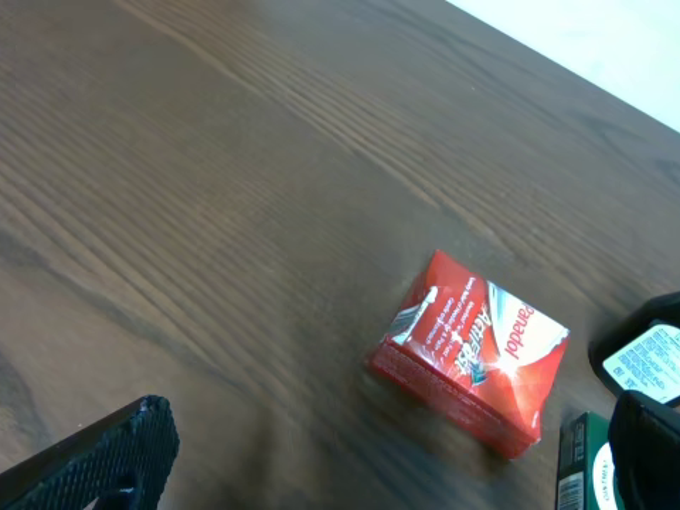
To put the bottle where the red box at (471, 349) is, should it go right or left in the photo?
Left.
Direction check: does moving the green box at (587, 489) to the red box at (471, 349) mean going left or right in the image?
Left.
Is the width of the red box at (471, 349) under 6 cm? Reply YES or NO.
NO.
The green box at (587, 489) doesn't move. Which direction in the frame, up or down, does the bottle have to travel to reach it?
Down.
